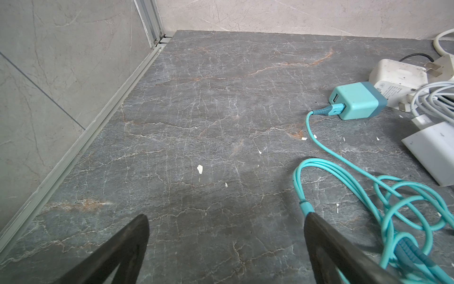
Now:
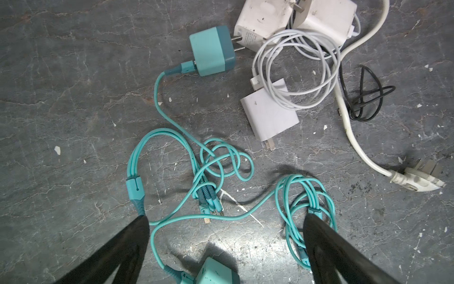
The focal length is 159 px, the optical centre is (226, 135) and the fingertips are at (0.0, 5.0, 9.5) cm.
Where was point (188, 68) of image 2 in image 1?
[337, 109]
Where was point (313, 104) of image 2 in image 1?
out of view
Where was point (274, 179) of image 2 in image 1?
out of view
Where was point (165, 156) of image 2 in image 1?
[322, 193]
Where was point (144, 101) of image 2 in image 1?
[288, 135]
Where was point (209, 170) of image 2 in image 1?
[400, 216]
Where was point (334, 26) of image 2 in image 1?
out of view
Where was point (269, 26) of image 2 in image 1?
[413, 81]
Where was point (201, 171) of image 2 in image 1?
[390, 215]
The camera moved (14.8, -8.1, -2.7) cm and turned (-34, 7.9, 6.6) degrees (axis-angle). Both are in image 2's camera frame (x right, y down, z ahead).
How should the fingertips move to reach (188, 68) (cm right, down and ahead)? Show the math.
Match in image 1: (337, 109)
Lens distortion: small
Corrected for the turn = (337, 109) rotated by (34, -7.9, -6.6) degrees = (329, -22)
Shift in x = 329 − 188 = 141 px
Pixels from centre = 329 − 226 = 103 px
Depth = (focal length × move right − pixels from centre × move ahead) / shift = (159 × 14.8 − 103 × (-2.7)) / 141 = (2353.2 − (-278.1)) / 141 = 2631.3 / 141 = 18.7 cm
Right of the camera ≈ -4.5 cm
Down from the camera ≈ -7.4 cm
From the fingertips = (right, down, depth) − fingertips = (-4.5, -7.4, 18.7) − (0.0, 5.0, 9.5) = (-4.5, -12.4, 9.2) cm
Between the fingers? no
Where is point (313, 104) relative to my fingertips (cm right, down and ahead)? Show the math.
Match in image 1: out of view, so can't triangulate
Depth by eye ≈ 16.2 cm
Right of the camera ≈ 8.8 cm
Down from the camera ≈ -3.0 cm
From the fingertips = (right, down, depth) − fingertips = (8.8, -3.0, 16.2) − (0.0, 5.0, 9.5) = (8.8, -8.0, 6.7) cm
Between the fingers? no
